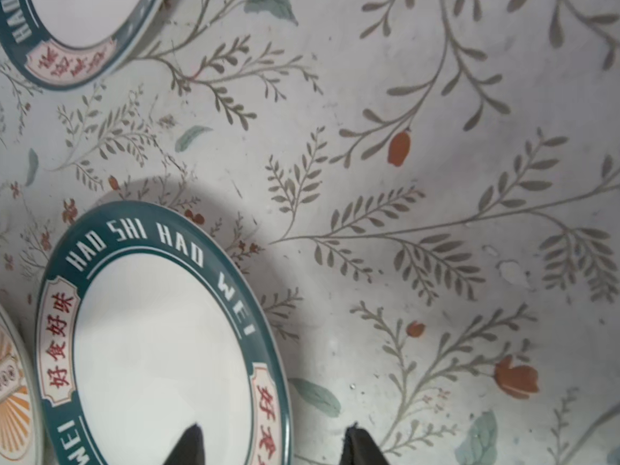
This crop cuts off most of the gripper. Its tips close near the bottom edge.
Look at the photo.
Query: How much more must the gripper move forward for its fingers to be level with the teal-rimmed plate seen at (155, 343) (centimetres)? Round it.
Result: 9 centimetres
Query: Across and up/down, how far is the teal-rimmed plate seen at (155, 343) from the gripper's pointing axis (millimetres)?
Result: 68 millimetres left, then 46 millimetres down
